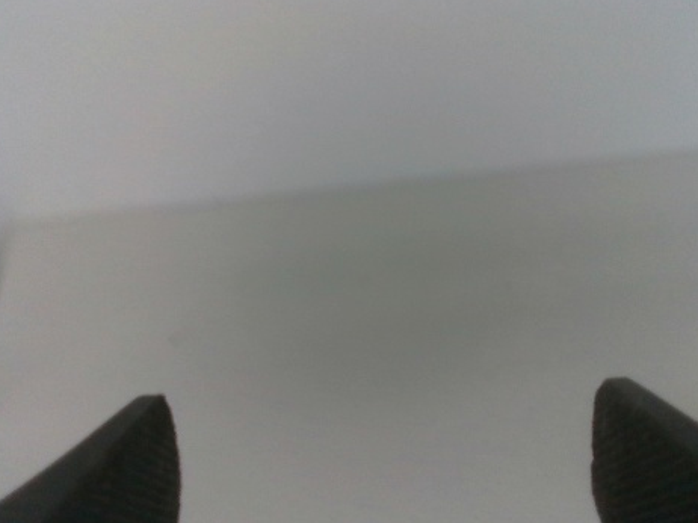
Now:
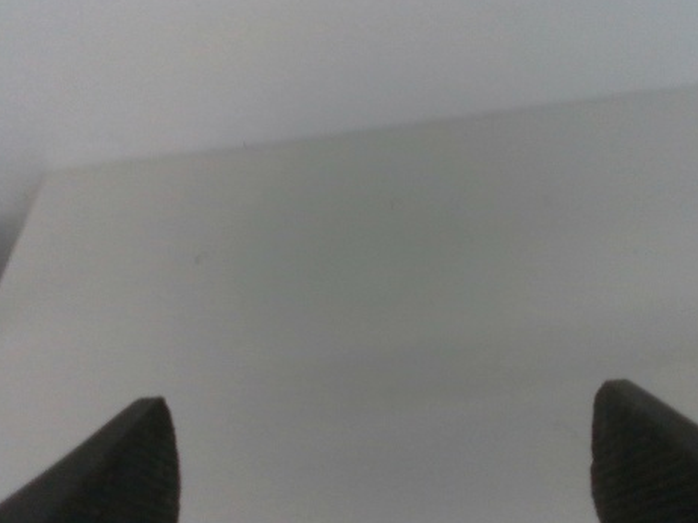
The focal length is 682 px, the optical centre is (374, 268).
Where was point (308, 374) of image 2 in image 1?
[281, 490]
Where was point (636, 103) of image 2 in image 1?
[594, 174]
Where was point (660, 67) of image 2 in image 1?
[619, 144]
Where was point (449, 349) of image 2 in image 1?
[413, 465]
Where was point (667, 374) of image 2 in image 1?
hidden
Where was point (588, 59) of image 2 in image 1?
[551, 137]
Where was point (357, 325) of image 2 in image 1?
[326, 434]
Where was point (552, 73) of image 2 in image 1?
[516, 148]
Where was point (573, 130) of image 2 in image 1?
[533, 203]
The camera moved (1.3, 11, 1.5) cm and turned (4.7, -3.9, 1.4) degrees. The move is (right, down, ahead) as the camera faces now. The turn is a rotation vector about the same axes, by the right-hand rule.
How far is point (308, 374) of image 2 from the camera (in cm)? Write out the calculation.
In image 1: (281, 490)
Lens distortion: small
Corrected for the turn = (281, 490) rotated by (-4.7, 3.9, -1.4) degrees = (332, 554)
Parallax in y = 554 − 374 = 180 px
Pixels from centre = 554 − 268 = 286 px
Depth = (focal length × move down − pixels from centre × move ahead) / parallax = (682 × 11 − 286 × 1.5) / 180 = (7502 − 429) / 180 = 7073 / 180 = 39.3 cm
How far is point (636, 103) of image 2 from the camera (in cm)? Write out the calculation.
In image 1: (594, 174)
Lens distortion: small
Corrected for the turn = (594, 174) rotated by (-4.7, 3.9, -1.4) degrees = (643, 223)
Parallax in y = 223 − 103 = 120 px
Pixels from centre = 223 − 268 = -45 px
Depth = (focal length × move down − pixels from centre × move ahead) / parallax = (682 × 11 − (-45) × 1.5) / 120 = (7502 − (-67.5)) / 120 = 7569.5 / 120 = 63.1 cm
